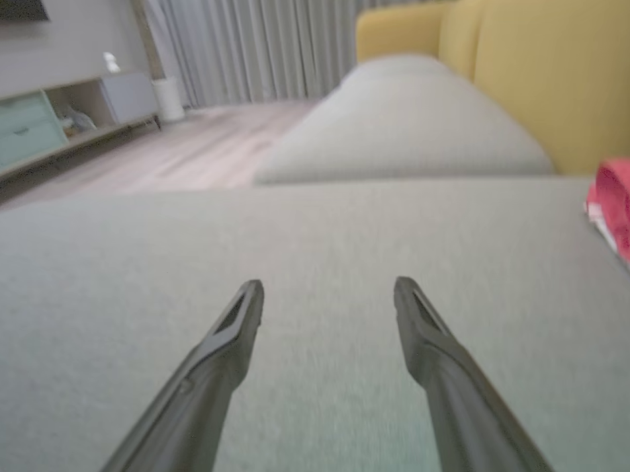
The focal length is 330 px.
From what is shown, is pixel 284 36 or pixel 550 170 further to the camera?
pixel 284 36

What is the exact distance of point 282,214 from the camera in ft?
1.096

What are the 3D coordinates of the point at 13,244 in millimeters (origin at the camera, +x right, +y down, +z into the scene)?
(-346, 9, 373)

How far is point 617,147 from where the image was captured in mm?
466

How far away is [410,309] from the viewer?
9.1cm

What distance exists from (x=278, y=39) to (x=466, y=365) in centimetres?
389.8

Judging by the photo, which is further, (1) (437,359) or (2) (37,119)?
(2) (37,119)

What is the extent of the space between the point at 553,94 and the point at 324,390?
749 mm

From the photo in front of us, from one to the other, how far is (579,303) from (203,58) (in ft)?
13.740

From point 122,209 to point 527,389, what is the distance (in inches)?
17.63

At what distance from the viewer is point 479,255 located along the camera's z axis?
0.781ft

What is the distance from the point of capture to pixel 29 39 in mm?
2179

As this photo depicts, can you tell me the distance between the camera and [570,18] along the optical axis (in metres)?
0.589

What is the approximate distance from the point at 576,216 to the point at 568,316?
14.1 centimetres

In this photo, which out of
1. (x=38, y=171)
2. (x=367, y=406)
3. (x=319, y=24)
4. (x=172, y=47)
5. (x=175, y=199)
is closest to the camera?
(x=367, y=406)

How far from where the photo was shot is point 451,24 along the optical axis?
6.168 feet

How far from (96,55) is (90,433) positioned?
335.7cm

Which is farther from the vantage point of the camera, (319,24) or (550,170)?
(319,24)

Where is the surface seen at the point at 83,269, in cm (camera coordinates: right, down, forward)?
(-20.7, 3.0, 29.2)

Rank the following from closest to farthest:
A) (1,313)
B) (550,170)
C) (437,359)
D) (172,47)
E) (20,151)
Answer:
(437,359) < (1,313) < (550,170) < (20,151) < (172,47)

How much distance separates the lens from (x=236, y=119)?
2.948 m

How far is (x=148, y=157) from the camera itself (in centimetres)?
222.1

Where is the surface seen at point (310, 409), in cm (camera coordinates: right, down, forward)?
(-0.2, 8.6, 15.6)
